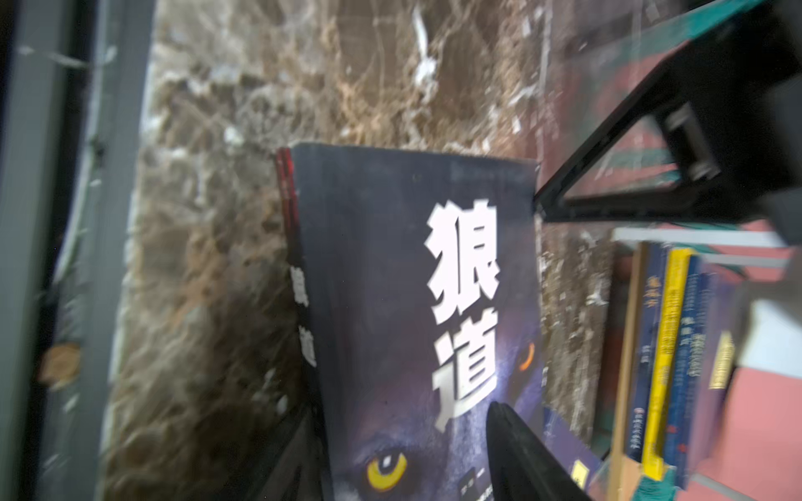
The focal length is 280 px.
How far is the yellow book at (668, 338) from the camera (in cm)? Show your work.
Real size ≈ 20.7 cm
Edges: (650, 477), (681, 248)
Size in the image = √((681 − 650)² + (477 − 248)²) = 231 px
Depth = focal length × real size ÷ size in the image = 280 × 20.7 ÷ 231 = 25.1 cm
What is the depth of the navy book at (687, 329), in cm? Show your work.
Real size ≈ 18.0 cm
Edges: (667, 464), (699, 257)
Size in the image = √((699 − 667)² + (464 − 257)²) = 209 px
Depth = focal length × real size ÷ size in the image = 280 × 18.0 ÷ 209 = 24.1 cm
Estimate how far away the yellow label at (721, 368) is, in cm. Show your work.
Real size ≈ 6.1 cm
Edges: (717, 388), (729, 332)
Size in the image = √((729 − 717)² + (388 − 332)²) = 57 px
Depth = focal length × real size ÷ size in the image = 280 × 6.1 ÷ 57 = 30.0 cm
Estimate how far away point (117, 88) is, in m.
0.064
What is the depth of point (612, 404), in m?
0.328
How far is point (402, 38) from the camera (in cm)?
11.1
